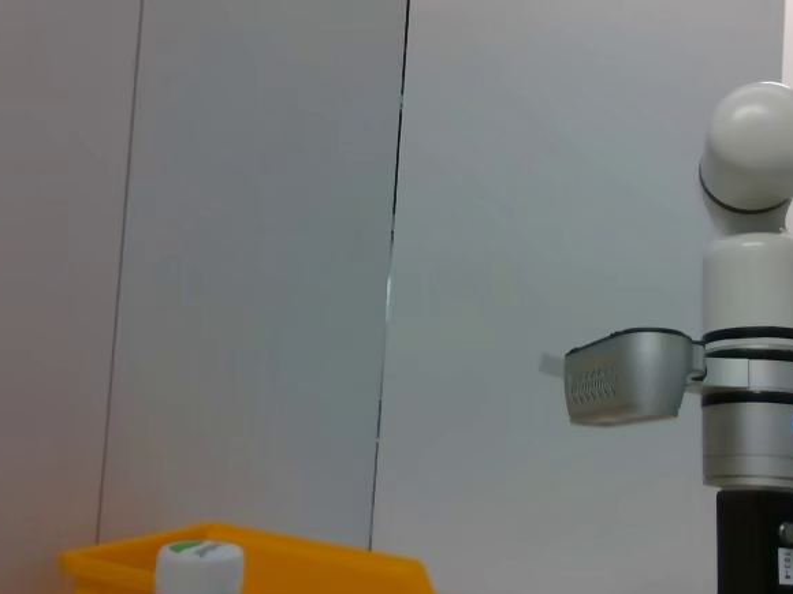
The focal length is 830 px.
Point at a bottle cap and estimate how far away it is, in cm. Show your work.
Position in the image: (197, 574)
Edge pixels: (156, 574), (242, 574)
Size in pixels = 242 - 156 = 86 px
True size: about 3.0 cm
Depth = focal length * true size / size in pixels = 830 * 3.0 / 86 = 29.0 cm
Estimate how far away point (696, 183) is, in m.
0.827
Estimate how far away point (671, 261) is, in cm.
83.2
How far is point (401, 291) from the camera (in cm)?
94.7
